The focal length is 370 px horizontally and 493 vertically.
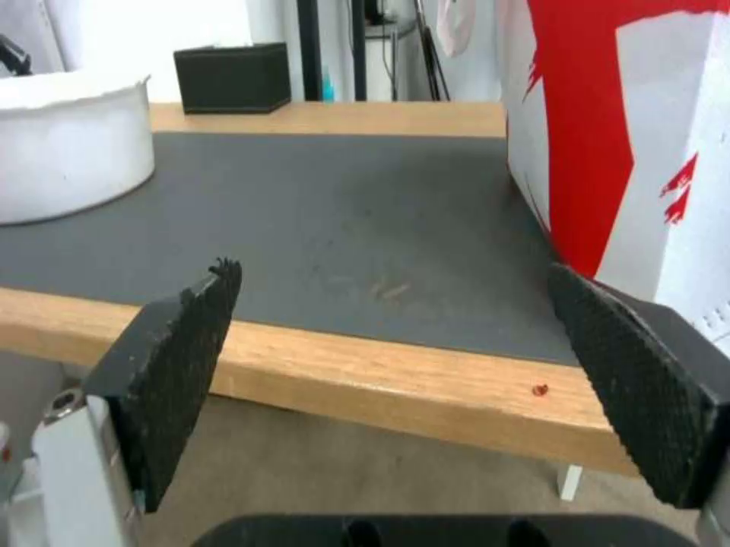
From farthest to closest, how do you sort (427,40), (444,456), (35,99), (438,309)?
1. (427,40)
2. (444,456)
3. (35,99)
4. (438,309)

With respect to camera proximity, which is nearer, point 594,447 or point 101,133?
point 594,447

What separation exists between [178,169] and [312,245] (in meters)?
0.29

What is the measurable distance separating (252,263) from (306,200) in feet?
0.35

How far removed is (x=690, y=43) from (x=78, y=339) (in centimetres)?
36.6

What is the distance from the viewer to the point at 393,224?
0.35 meters

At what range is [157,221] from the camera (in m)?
0.38

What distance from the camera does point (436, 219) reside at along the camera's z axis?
1.151 feet

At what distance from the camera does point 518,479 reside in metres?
1.02

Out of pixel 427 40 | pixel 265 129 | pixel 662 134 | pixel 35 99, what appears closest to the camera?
pixel 662 134

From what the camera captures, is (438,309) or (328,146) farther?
(328,146)

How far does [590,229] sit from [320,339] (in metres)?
0.17

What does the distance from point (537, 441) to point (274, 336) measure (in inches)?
6.36

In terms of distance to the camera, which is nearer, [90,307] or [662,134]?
[662,134]

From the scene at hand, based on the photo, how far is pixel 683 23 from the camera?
6.05 inches

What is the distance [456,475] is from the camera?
104.0cm

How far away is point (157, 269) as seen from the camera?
1.011 feet

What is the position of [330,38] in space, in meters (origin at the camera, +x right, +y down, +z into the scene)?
(-0.120, -0.597, 1.288)

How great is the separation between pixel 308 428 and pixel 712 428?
119.2 centimetres

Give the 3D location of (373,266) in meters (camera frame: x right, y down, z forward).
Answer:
(0.007, -0.001, 0.296)

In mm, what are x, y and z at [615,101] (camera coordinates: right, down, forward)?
(124, -62, 183)

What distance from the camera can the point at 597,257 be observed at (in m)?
0.21

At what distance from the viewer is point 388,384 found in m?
0.21
